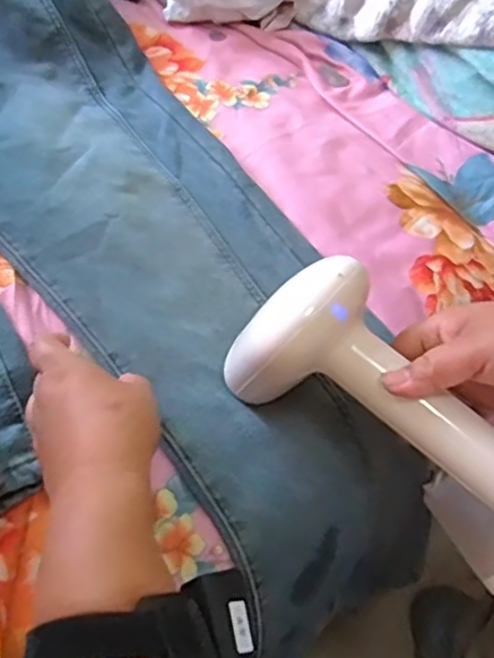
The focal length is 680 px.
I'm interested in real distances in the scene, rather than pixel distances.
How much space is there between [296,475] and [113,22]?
1.595ft

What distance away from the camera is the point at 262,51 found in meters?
0.717

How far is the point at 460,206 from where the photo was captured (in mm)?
633

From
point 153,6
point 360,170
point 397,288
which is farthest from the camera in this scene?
point 153,6

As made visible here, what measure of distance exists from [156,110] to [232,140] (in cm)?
8.0

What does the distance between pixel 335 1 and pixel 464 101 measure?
18.5 centimetres

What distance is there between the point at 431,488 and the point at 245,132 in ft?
1.212

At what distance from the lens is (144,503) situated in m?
0.360

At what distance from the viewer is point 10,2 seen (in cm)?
65.0

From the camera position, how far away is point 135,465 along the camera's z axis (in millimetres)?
371

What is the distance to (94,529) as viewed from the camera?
34.4 centimetres

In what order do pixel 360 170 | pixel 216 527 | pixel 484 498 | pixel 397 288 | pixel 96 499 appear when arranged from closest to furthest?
1. pixel 96 499
2. pixel 484 498
3. pixel 216 527
4. pixel 397 288
5. pixel 360 170

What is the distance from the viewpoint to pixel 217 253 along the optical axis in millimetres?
559

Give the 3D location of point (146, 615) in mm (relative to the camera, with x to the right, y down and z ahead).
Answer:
(-47, 132, 329)

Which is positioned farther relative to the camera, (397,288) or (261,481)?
(397,288)

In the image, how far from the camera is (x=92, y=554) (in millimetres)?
337

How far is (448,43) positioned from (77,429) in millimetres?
514

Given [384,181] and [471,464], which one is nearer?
[471,464]

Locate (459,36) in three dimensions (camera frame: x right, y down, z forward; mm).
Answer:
(204, -281, 635)

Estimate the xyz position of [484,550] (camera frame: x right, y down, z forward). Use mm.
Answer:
(145, 133, 431)

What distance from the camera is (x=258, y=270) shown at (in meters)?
0.556

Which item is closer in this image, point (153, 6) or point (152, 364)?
point (152, 364)

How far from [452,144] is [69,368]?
0.445 metres
